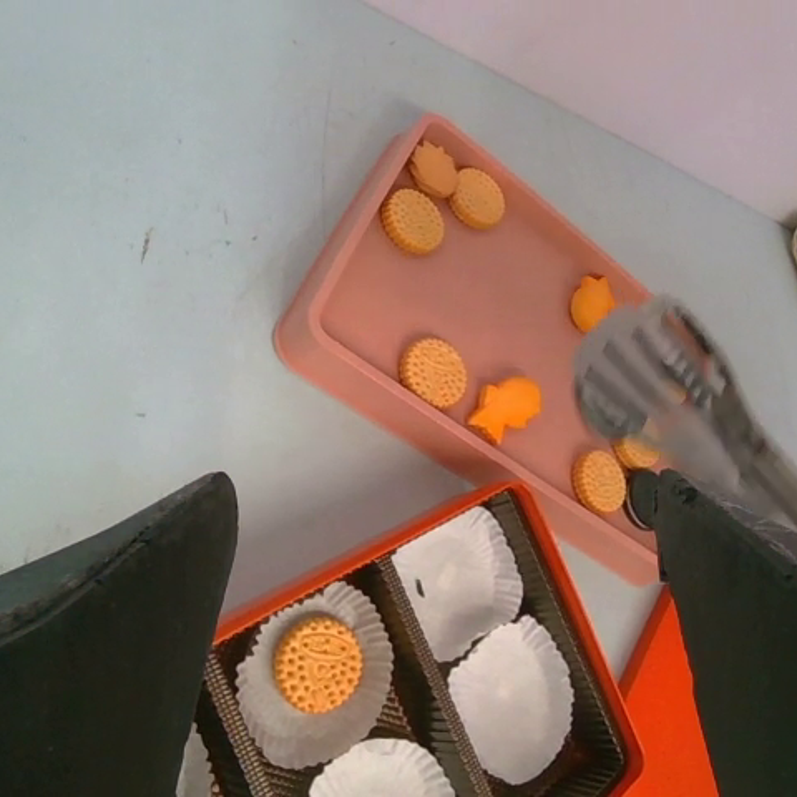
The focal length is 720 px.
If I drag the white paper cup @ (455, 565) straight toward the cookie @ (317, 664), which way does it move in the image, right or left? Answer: left
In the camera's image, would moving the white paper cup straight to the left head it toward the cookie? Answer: yes
